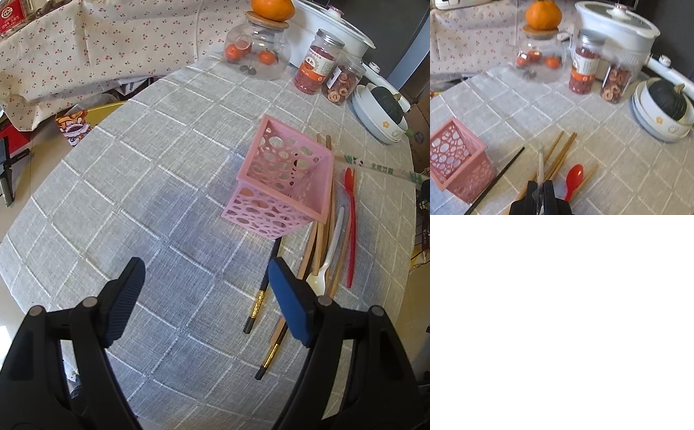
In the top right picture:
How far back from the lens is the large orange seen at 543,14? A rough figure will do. ~0.34 m.
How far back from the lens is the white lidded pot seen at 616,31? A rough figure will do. ~0.36 m.
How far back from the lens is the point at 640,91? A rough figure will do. ~0.41 m.
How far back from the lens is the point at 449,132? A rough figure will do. ~0.21 m.
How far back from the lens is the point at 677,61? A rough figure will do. ~0.65 m.
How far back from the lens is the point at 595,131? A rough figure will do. ~0.35 m.
